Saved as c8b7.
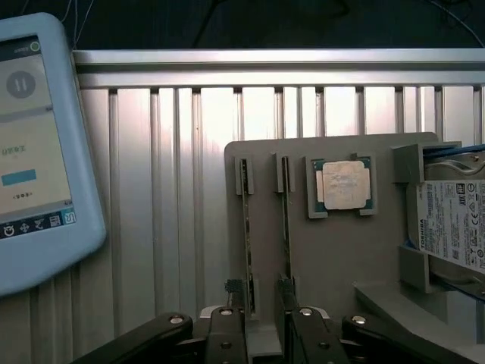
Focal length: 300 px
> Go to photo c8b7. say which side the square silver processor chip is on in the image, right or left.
right
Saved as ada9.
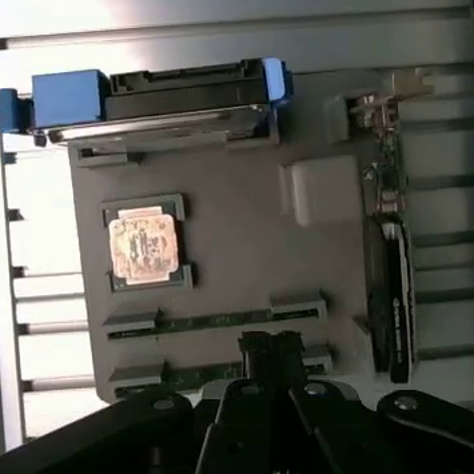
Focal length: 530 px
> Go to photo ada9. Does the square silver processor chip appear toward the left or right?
left
